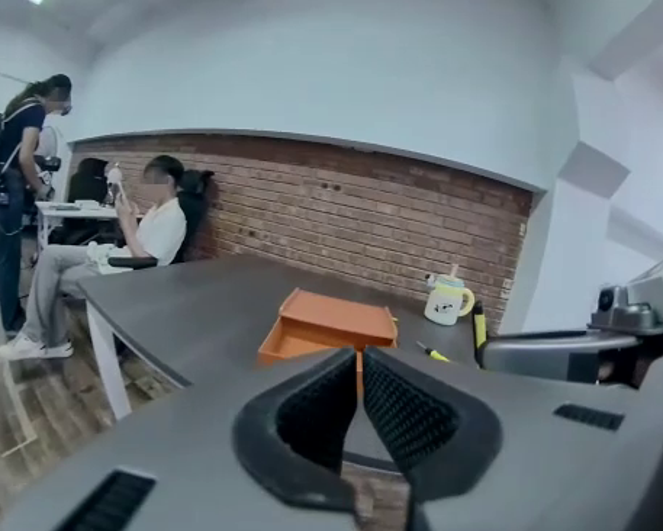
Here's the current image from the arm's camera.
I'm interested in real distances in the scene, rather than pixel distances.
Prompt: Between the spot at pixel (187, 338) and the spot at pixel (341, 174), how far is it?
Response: 99.2 centimetres.

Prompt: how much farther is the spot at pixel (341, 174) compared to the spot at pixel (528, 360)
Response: 98.2 centimetres.

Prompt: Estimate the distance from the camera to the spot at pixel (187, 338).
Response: 38.2 centimetres.

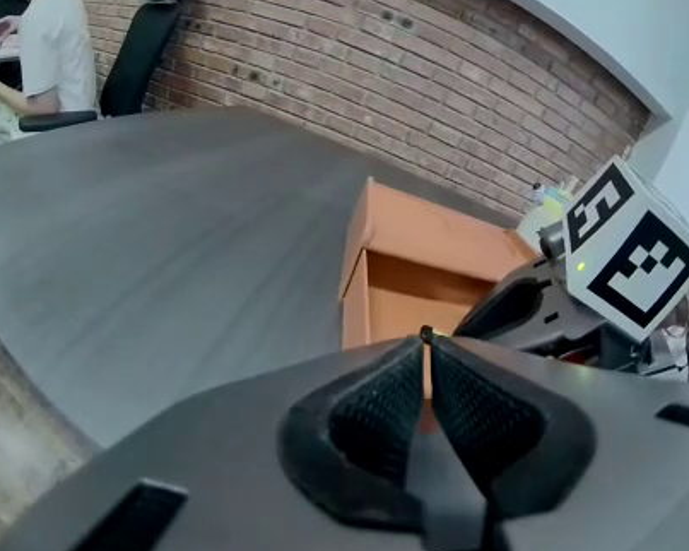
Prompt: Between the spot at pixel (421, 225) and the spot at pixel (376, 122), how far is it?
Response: 68.4 centimetres.

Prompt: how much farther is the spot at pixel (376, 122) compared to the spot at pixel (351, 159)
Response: 16.0 centimetres.

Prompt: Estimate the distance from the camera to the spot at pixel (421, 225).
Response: 26.3 centimetres.

